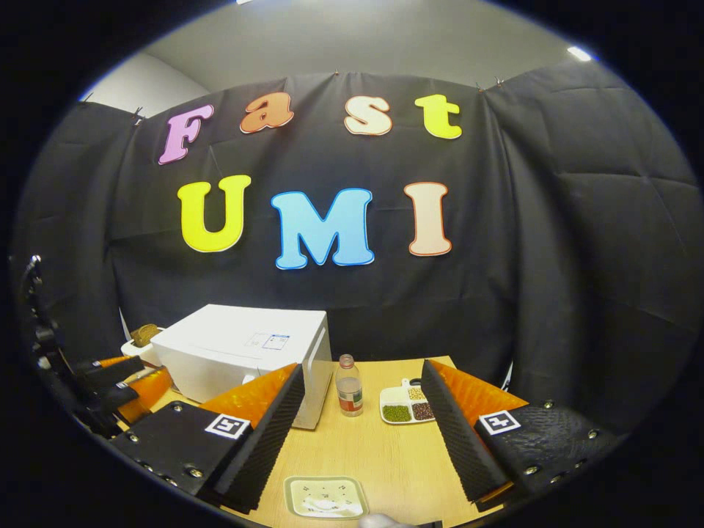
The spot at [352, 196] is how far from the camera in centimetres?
~76.0 centimetres
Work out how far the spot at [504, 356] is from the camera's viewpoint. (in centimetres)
~80.0 centimetres
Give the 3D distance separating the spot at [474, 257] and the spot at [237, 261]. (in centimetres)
~86.1 centimetres
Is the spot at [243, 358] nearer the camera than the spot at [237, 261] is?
Yes
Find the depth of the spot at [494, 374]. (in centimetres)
~82.8 centimetres
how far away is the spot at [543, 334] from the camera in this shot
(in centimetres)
~52.3 centimetres
